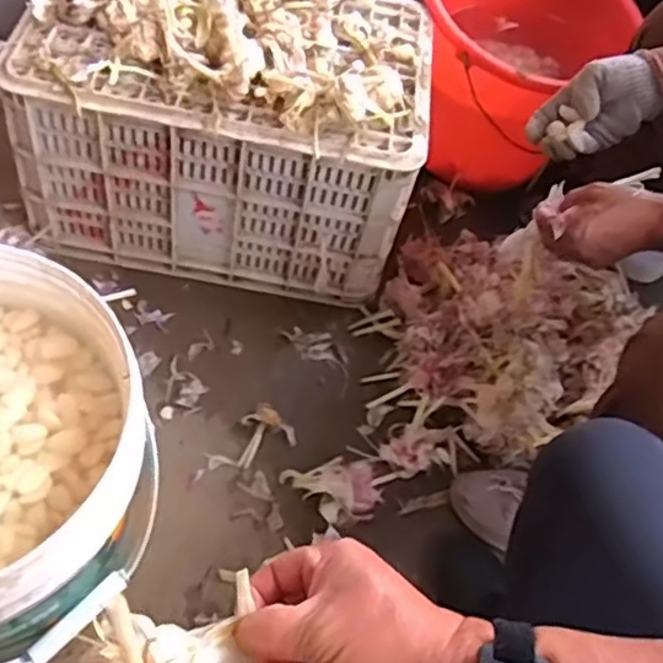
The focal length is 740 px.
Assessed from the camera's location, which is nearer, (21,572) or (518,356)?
(21,572)

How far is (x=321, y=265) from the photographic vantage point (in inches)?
40.63

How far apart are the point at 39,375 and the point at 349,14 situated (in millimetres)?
643

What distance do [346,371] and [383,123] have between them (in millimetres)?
343

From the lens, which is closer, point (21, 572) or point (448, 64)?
point (21, 572)

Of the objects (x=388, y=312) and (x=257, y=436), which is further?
(x=388, y=312)

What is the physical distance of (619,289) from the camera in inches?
43.45

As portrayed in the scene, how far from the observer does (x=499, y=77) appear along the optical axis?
1.00 metres

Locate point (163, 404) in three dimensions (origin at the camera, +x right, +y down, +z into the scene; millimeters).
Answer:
(-217, 94, 959)

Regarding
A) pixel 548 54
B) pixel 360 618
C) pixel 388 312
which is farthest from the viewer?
pixel 548 54

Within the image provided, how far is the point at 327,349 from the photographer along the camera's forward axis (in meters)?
1.04

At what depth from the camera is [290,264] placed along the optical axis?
1.04 metres

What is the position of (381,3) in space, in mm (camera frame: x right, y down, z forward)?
(68, -449, 989)

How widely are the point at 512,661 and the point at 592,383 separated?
0.69m

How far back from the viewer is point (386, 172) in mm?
863

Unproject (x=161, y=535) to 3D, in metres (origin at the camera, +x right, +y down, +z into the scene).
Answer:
(-0.198, 0.237, 0.869)

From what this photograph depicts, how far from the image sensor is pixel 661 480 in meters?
0.52

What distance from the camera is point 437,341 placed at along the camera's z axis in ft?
3.32

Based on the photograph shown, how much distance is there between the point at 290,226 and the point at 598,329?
44.9 cm

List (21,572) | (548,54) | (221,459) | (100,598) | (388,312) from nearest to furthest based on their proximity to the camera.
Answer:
(21,572), (100,598), (221,459), (388,312), (548,54)

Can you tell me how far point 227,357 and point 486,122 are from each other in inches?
19.74

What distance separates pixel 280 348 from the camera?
1041 millimetres

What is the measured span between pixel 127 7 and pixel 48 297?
0.41 metres
